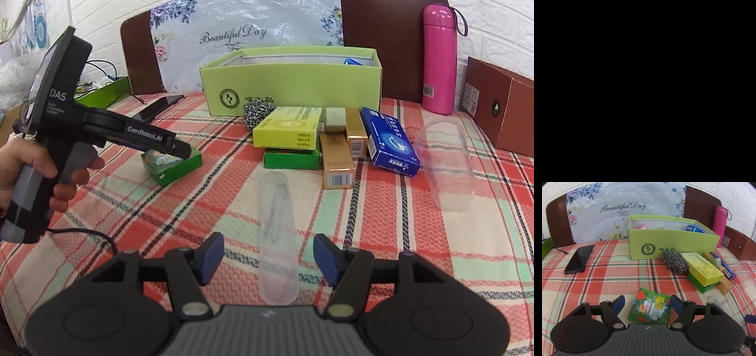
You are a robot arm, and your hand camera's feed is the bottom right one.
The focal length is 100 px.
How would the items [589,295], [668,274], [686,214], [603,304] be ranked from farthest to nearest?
[686,214] > [668,274] > [589,295] > [603,304]

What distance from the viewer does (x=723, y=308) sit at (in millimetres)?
166

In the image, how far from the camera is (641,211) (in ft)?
1.06

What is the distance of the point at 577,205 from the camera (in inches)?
9.94

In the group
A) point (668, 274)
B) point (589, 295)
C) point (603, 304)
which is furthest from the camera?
point (668, 274)

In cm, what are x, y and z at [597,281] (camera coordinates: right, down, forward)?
(-11.7, 2.0, 20.8)

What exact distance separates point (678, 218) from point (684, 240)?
0.17 meters

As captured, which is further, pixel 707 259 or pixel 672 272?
pixel 707 259

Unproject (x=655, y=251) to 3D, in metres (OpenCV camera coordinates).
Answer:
(0.021, -0.055, 0.257)

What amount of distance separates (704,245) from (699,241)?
0.081 ft

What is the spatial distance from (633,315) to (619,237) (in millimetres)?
340

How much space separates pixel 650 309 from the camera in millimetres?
143

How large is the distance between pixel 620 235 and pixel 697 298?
14.16 inches

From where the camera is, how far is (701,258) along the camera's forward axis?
0.24 meters

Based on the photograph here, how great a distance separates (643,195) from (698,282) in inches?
13.33

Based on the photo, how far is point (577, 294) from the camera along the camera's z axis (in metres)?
0.18

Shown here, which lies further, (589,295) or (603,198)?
(603,198)

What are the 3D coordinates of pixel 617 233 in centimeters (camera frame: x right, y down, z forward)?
(-12.3, -16.0, 37.5)

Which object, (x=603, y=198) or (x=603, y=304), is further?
(x=603, y=198)

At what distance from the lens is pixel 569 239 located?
13.58 inches

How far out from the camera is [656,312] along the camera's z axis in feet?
0.46

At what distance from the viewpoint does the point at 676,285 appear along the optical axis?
0.21 meters

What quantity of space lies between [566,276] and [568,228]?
26.3 centimetres
